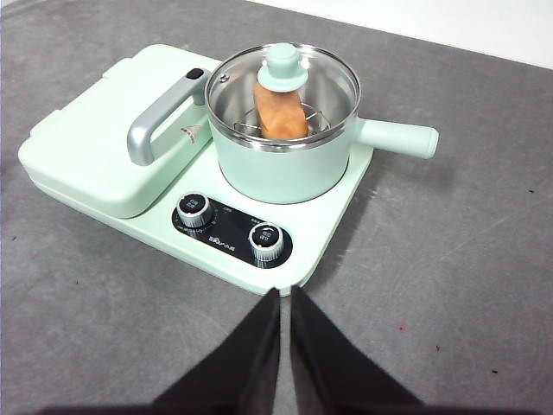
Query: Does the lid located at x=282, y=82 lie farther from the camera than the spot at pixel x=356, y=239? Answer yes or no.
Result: No
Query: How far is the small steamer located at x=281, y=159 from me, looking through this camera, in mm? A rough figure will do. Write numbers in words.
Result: Three hundred sixty millimetres
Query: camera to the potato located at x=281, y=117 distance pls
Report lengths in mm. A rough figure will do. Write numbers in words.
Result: Three hundred eighty-eight millimetres
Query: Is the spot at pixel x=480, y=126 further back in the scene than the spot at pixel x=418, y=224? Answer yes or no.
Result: Yes
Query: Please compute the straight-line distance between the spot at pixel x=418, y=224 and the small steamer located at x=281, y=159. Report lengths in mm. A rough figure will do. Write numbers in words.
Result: Two hundred five millimetres
